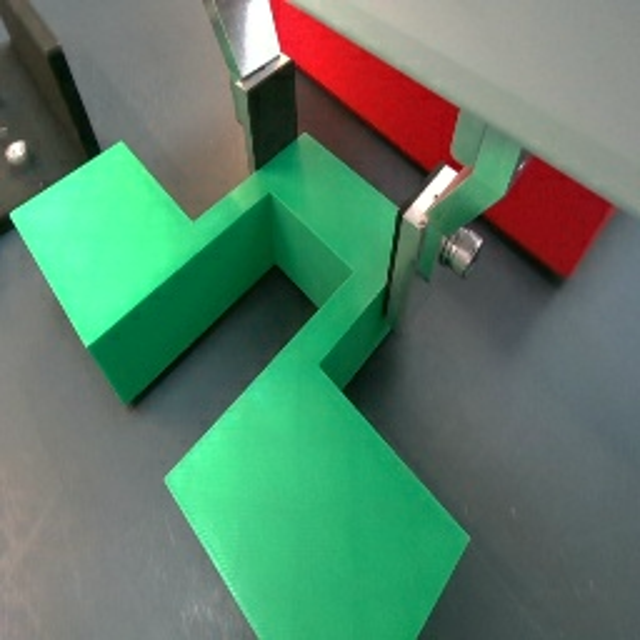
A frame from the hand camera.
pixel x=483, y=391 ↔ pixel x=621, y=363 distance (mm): 58
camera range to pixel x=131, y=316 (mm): 133
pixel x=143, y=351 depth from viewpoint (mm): 145
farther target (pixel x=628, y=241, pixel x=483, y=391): pixel x=628, y=241
